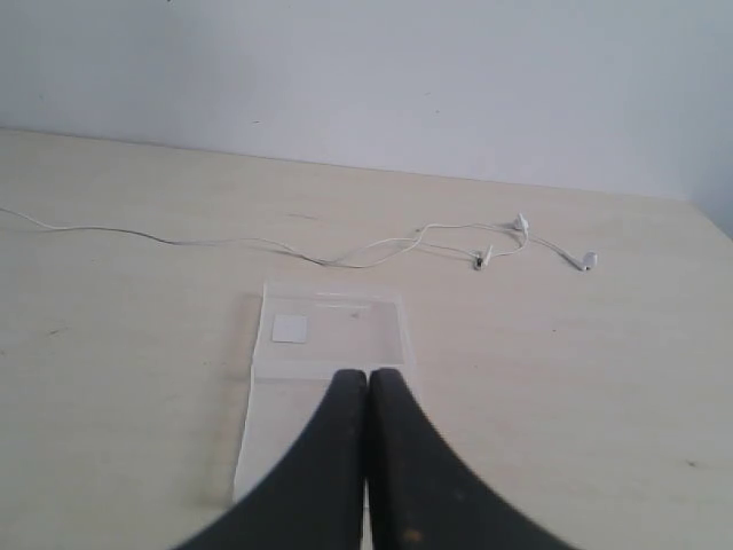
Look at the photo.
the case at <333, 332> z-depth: 43.0 cm.
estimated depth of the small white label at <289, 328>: 42.9 cm.
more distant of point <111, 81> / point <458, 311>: Point <111, 81>.
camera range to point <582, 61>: 62.2 cm.
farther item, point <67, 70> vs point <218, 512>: Point <67, 70>.
